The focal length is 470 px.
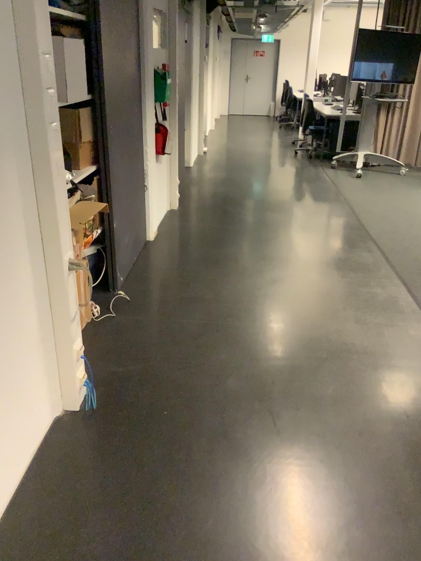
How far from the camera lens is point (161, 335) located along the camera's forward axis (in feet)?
8.96

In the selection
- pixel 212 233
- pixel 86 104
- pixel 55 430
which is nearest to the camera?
pixel 55 430

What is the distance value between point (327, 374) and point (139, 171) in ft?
6.07

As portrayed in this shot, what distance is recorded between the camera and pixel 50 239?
180 cm

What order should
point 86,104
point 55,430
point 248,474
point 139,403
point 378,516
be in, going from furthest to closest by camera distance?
point 86,104, point 139,403, point 55,430, point 248,474, point 378,516

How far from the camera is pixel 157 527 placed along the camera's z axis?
1617 mm

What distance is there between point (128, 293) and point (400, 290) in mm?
1930

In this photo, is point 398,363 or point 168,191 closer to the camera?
point 398,363

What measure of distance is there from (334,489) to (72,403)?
3.78 feet

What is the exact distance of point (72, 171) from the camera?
8.52ft

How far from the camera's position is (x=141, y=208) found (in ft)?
11.2

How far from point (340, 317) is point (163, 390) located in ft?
4.27

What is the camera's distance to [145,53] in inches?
133

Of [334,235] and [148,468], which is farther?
[334,235]

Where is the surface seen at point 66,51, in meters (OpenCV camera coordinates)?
(-0.68, -1.08, 2.21)

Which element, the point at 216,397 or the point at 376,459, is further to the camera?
the point at 216,397

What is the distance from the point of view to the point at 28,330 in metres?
1.76

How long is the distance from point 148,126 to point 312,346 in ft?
6.87

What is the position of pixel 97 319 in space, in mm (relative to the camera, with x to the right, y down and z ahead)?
(-673, 232, 2801)

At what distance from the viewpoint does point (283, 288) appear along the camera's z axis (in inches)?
132

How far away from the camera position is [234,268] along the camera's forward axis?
365 cm

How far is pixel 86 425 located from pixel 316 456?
3.20 ft

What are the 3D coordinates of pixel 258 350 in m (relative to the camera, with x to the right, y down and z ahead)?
(0.27, 0.39, 2.62)
